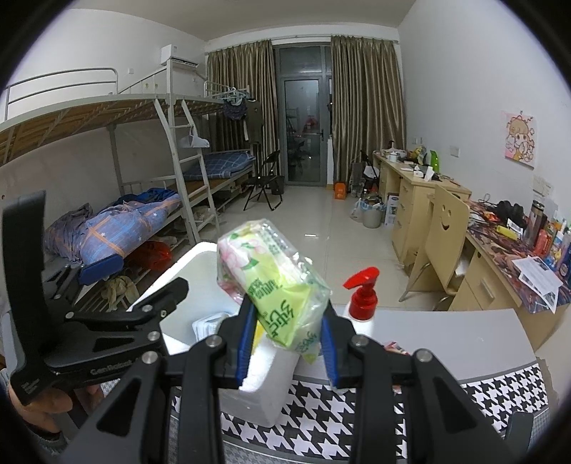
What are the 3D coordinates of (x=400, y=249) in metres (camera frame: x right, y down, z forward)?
(0.996, 0.056, 1.724)

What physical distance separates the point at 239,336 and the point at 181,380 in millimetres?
30

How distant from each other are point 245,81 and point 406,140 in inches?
110.22

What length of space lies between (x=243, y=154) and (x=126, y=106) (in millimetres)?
2213

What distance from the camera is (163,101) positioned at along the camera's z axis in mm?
1347

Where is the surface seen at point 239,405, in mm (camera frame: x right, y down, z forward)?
(-43, 152, 160)

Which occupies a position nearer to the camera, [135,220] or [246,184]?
[135,220]

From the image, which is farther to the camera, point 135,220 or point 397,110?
point 397,110

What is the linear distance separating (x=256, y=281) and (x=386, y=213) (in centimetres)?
245.8

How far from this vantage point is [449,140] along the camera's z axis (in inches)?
58.68

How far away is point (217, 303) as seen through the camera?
332 mm

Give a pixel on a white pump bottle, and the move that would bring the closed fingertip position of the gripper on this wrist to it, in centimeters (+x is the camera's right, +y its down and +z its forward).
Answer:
[360,303], offset (7.0, 2.1, 6.6)

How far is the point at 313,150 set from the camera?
3.476 meters

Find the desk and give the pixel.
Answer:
(500,286)

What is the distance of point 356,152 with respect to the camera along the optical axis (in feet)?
10.305

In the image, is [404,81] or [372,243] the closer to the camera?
[372,243]

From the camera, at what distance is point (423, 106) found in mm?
1931

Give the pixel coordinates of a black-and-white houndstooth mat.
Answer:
(493,396)

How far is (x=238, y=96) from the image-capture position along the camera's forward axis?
2.361 meters

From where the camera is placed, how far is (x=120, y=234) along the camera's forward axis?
1.004m
